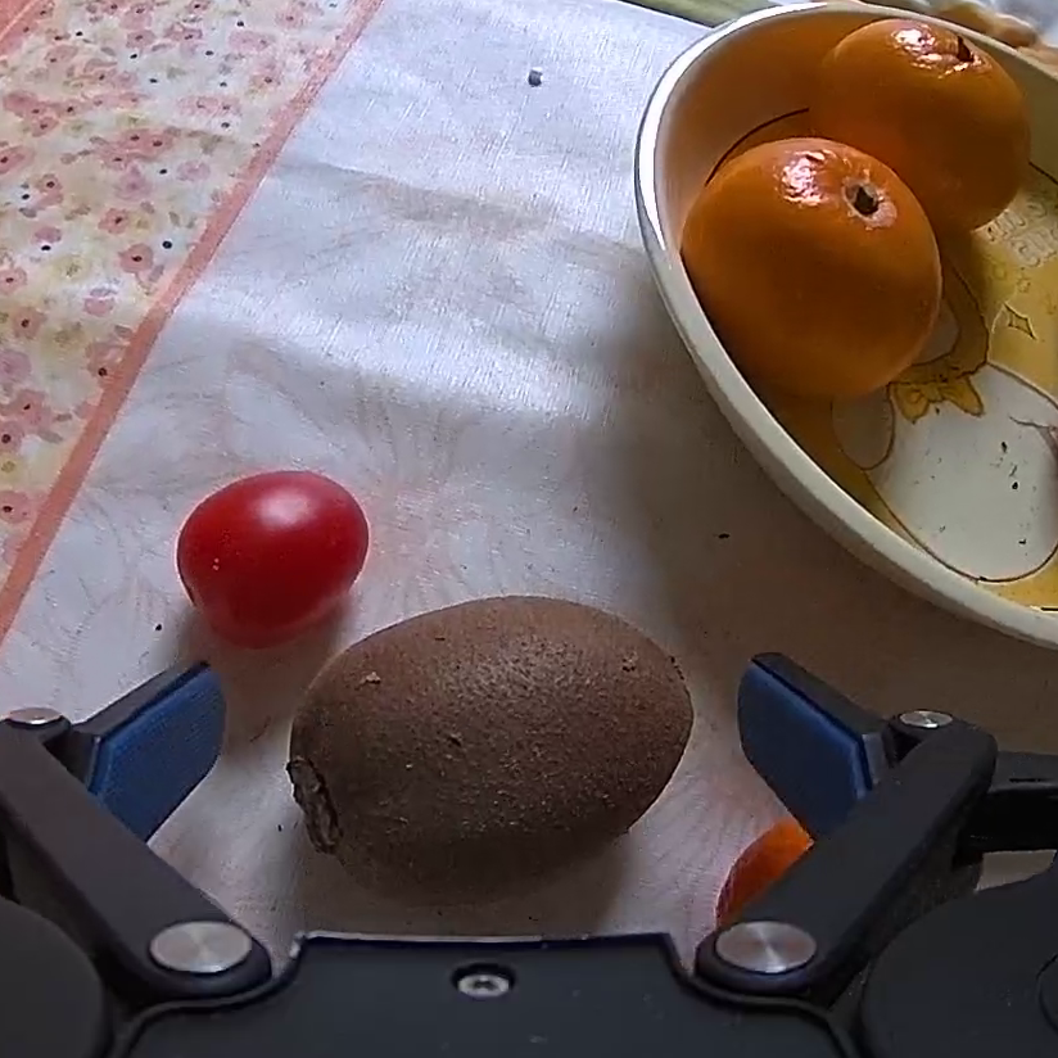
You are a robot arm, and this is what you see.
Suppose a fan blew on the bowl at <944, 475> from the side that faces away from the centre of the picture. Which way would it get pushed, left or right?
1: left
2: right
1
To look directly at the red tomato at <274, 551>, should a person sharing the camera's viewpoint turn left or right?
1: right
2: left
2
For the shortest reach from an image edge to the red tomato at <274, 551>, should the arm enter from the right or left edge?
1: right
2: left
2
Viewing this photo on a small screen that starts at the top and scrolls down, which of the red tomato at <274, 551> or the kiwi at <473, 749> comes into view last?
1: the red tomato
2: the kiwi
2
